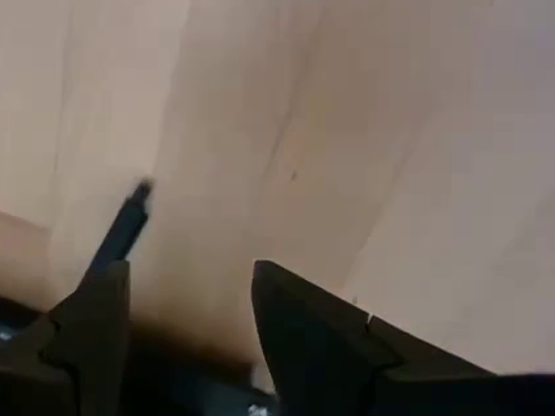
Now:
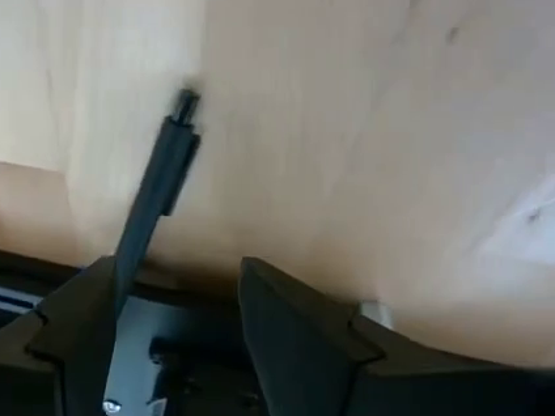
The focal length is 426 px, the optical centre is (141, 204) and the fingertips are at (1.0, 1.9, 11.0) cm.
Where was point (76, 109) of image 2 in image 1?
[70, 184]
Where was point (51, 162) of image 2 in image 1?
[44, 220]
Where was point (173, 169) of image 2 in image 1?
[126, 235]
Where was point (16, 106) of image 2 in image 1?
[29, 176]
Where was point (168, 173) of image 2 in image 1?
[123, 237]
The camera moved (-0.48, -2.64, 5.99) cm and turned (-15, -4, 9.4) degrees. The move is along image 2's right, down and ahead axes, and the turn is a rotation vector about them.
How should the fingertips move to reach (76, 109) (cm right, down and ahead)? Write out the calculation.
In image 1: (70, 184)
Lens distortion: small
Without the rotation = (70, 184) rotated by (15, 4, -9.4) degrees = (86, 80)
Disparity in y = 80 - 109 = -29 px
Pixels from centre = 80 - 204 = -124 px
Depth = (focal length * move down - pixels from centre * move ahead) / disparity = (426 * (-2.64) - (-124) * 5.99) / (-29) = (-1124.64 - (-742.76)) / (-29) = -381.88 / (-29) = 13.2 cm
Right of the camera = (x - centre x) * depth / focal length = (76 - 141) * 13.2 / 426 = -2.0 cm
Down from the camera = (y - centre y) * depth / focal length = (109 - 204) * 13.2 / 426 = -2.9 cm
Offset = (right, down, depth) - fingertips = (-2.0, -2.9, 13.2) - (1.0, 1.9, 11.0) = (-3.0, -4.8, 2.2) cm
Between the fingers? no
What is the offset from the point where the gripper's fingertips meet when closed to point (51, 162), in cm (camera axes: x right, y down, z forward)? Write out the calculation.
In image 1: (44, 220)
Lens distortion: small
Without the rotation = (44, 220) rotated by (15, 4, -9.4) degrees = (68, 121)
Disparity in y = 121 - 162 = -41 px
Pixels from centre = 121 - 204 = -83 px
Depth = (focal length * move down - pixels from centre * move ahead) / disparity = (426 * (-2.64) - (-83) * 5.99) / (-41) = (-1124.64 - (-497.17)) / (-41) = -627.47 / (-41) = 15.3 cm
Right of the camera = (x - centre x) * depth / focal length = (51 - 141) * 15.3 / 426 = -3.2 cm
Down from the camera = (y - centre y) * depth / focal length = (162 - 204) * 15.3 / 426 = -1.5 cm
Offset = (right, down, depth) - fingertips = (-3.2, -1.5, 15.3) - (1.0, 1.9, 11.0) = (-4.2, -3.4, 4.3) cm
Between the fingers? no
